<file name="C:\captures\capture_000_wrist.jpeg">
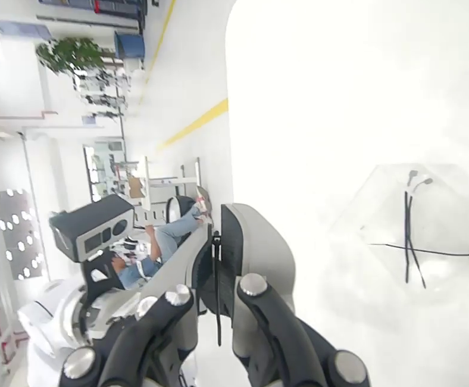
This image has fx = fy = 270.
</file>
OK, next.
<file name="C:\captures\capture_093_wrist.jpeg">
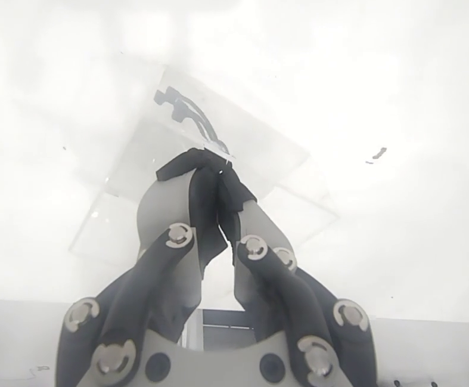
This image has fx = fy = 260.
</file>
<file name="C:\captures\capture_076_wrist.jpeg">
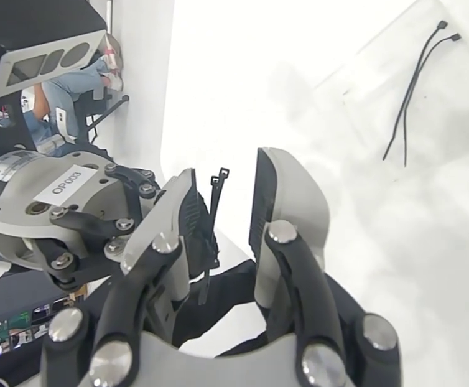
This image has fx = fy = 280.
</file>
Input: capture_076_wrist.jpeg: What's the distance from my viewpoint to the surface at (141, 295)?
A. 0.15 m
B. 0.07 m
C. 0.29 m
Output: B. 0.07 m
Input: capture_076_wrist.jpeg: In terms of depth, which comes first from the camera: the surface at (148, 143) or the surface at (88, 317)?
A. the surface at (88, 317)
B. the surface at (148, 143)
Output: A. the surface at (88, 317)
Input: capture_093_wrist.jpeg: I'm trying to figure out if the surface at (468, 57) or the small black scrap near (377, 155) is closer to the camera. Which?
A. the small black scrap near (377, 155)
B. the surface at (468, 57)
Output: B. the surface at (468, 57)
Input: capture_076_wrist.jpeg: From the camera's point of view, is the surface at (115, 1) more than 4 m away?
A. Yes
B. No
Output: B. No
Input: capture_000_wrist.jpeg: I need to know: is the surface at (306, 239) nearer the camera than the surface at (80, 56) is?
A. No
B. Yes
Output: B. Yes
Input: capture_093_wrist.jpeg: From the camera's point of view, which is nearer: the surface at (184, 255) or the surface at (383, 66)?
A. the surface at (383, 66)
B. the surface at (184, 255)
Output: B. the surface at (184, 255)
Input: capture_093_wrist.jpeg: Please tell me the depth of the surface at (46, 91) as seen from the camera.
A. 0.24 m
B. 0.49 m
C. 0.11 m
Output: C. 0.11 m
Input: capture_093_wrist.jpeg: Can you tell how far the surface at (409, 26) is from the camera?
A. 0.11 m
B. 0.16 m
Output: A. 0.11 m
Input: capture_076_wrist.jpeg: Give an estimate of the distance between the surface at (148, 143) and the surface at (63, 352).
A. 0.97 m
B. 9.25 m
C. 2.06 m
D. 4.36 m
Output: C. 2.06 m
